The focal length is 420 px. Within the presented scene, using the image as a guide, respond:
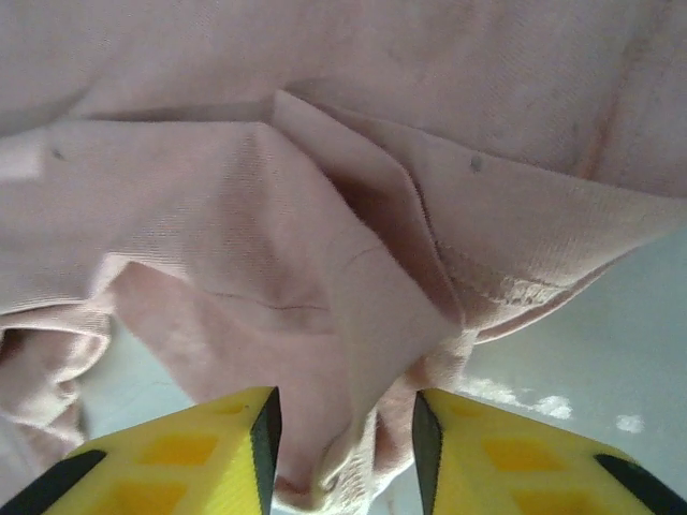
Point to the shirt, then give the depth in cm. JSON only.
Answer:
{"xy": [215, 215], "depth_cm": 11.0}

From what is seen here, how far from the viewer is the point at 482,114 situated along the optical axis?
10.4cm

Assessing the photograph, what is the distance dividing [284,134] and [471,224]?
0.06m

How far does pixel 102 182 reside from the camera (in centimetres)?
12.1

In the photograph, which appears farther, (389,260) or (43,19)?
(43,19)

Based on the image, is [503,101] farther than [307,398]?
No

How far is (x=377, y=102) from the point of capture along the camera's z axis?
11.3 centimetres

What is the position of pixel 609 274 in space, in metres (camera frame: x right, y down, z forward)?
(0.065, 0.004, 0.101)

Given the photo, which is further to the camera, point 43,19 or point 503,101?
point 43,19

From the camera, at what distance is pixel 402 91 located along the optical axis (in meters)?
0.11

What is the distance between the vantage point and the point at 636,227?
3.53 inches

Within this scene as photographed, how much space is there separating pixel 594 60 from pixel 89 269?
0.14m

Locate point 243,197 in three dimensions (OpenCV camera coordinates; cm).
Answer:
(-2.6, -1.6, 11.0)

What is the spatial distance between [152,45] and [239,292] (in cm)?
8.8

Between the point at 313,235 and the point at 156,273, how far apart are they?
66mm

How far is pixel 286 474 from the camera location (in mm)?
124

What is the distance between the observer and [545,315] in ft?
0.35

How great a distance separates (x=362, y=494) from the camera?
0.388ft
